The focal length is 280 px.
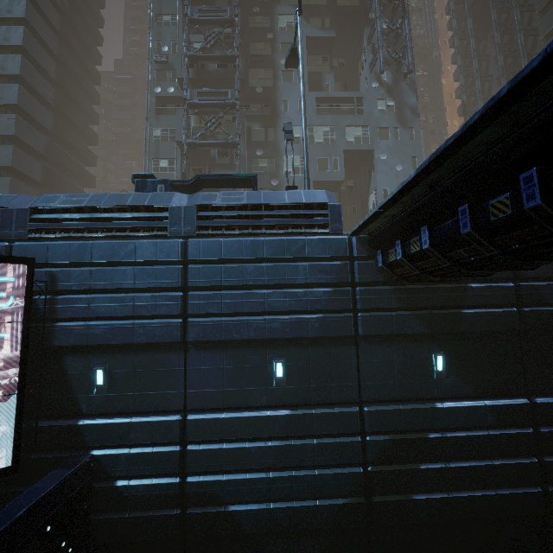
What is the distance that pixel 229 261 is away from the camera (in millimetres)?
9883

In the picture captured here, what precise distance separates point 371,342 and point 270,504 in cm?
622

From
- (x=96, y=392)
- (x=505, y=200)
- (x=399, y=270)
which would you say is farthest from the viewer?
(x=96, y=392)

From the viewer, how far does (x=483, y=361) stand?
9922mm

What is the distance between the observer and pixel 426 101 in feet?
178

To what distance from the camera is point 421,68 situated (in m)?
55.7

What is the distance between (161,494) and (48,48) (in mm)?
42680

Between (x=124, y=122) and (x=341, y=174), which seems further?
(x=124, y=122)

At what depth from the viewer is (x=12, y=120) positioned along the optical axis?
24891mm

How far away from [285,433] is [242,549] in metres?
3.83

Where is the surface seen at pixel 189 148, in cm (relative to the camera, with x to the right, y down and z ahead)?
(-725, -1072, 2309)

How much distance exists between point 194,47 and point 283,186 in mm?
14768

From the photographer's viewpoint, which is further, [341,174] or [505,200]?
[341,174]

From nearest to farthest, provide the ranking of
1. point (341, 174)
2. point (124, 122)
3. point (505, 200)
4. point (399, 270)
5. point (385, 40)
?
point (505, 200) → point (399, 270) → point (341, 174) → point (385, 40) → point (124, 122)

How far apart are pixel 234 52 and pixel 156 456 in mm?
29413

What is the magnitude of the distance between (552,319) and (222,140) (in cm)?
2424

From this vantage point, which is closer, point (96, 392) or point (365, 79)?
point (96, 392)

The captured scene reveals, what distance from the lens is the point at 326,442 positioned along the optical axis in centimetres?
917

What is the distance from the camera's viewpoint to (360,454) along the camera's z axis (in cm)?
917

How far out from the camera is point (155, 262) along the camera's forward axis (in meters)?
9.75

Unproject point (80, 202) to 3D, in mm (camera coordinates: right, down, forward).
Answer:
(-7366, -2780, 10406)

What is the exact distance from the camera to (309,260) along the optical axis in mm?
10133

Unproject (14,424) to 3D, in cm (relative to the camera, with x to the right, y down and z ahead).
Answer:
(-807, 456, 851)
